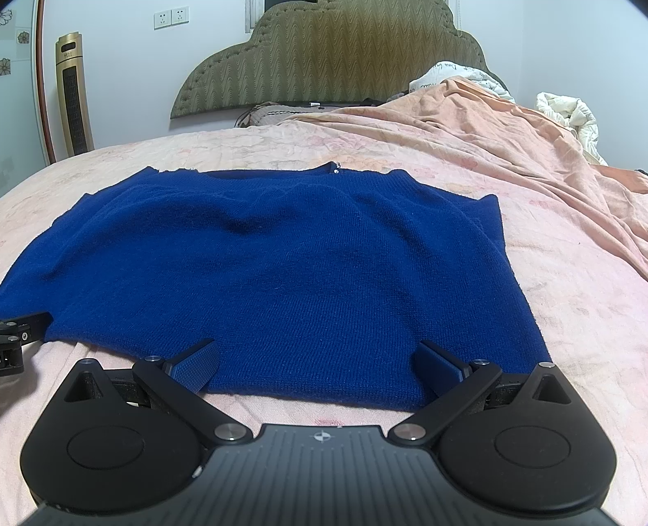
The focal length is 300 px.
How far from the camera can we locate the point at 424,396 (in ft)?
0.382

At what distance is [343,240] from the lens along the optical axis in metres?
0.192

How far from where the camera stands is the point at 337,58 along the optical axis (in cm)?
123.2

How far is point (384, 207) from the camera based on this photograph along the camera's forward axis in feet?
0.711

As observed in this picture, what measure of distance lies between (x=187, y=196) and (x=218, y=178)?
10.7 centimetres

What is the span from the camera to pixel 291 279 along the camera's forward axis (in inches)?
6.90

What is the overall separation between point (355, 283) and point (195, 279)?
0.317 feet

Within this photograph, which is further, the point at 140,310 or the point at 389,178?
the point at 389,178

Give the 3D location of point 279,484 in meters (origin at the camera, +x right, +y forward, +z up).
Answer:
(-0.008, 0.043, -0.039)

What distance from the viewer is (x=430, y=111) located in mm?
599

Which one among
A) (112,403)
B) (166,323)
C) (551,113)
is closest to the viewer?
(112,403)

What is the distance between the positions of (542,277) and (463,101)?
0.566 meters

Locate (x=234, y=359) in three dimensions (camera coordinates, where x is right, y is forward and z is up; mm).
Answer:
(-42, 132, -45)

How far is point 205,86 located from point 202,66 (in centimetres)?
10.4

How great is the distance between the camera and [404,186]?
0.911ft

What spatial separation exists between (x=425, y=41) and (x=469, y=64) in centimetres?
34.8

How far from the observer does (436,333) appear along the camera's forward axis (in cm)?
14.4

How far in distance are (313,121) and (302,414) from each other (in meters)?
0.627

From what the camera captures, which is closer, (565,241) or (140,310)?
(140,310)

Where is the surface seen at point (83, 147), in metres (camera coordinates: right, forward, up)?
(-1.014, 0.920, 0.500)

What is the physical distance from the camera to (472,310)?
155 mm

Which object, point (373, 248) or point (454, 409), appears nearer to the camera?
point (454, 409)

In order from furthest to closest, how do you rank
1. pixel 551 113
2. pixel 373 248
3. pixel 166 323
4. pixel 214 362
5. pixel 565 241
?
pixel 551 113, pixel 565 241, pixel 373 248, pixel 166 323, pixel 214 362
